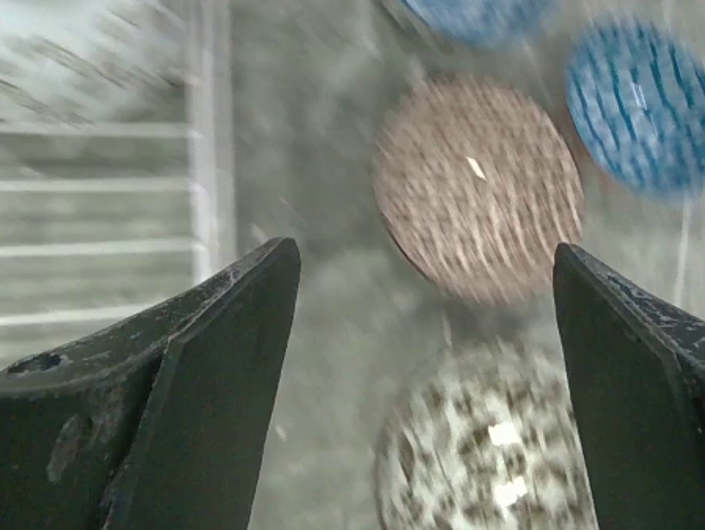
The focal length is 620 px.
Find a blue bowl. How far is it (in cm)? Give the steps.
Pixel: (642, 99)
Opposite edges: (603, 24), (689, 197)
Apparent size = sqrt((689 - 603)^2 + (197 - 24)^2) = 193 px
Actual size ≈ 11.8 cm
Depth = focal length * actual size / apparent size = 620 * 11.8 / 193 = 37.9 cm
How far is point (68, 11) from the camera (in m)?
0.24
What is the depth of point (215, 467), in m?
0.09
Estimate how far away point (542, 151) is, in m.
0.34
